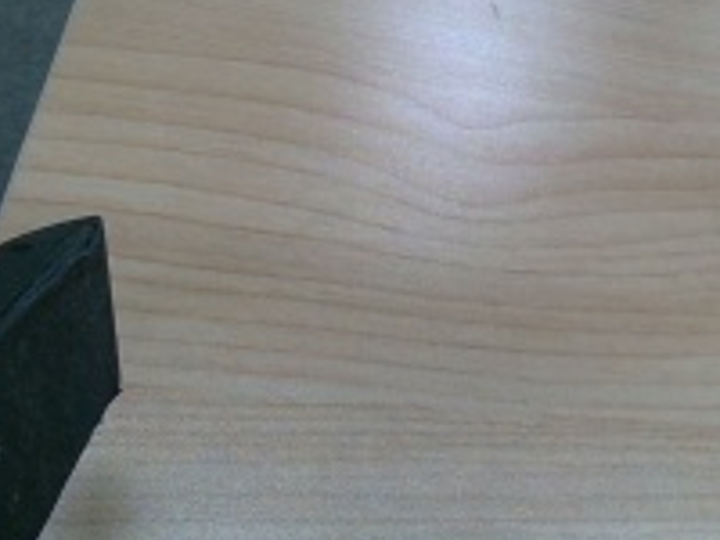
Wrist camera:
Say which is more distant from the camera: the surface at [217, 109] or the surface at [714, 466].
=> The surface at [217, 109].
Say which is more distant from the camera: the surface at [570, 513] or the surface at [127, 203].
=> The surface at [127, 203].
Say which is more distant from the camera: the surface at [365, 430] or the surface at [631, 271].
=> The surface at [631, 271].
